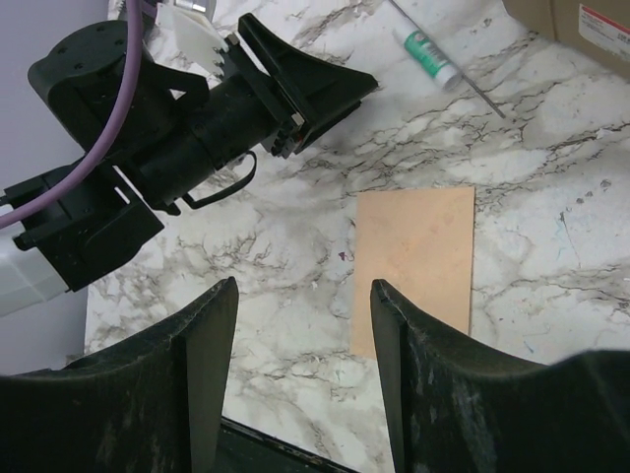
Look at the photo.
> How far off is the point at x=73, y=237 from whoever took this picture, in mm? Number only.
250
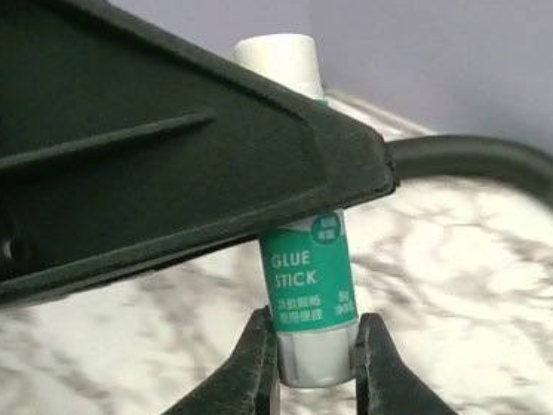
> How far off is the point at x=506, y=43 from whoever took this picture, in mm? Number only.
617
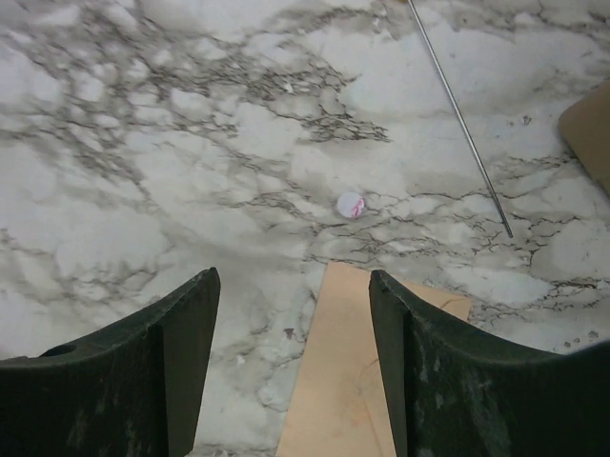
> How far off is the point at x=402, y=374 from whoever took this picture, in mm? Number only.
100
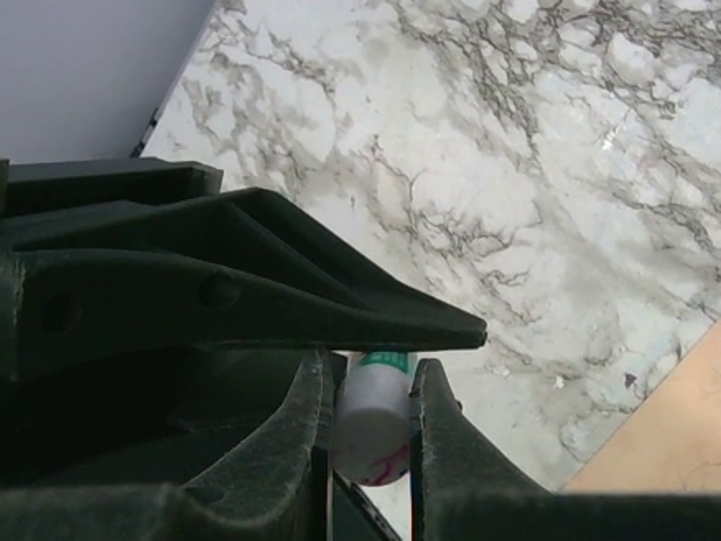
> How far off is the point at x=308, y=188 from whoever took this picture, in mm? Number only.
560
